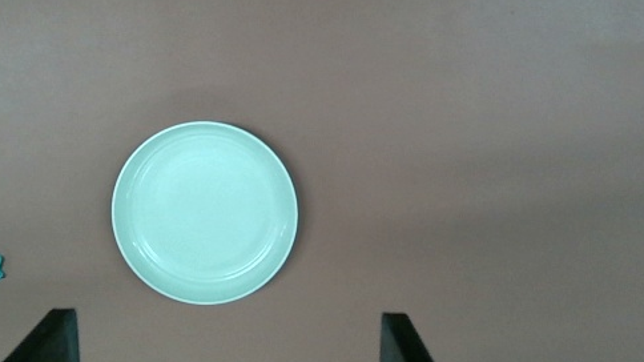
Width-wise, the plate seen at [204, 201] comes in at 7.8 in.
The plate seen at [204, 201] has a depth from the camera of 22.4 in.
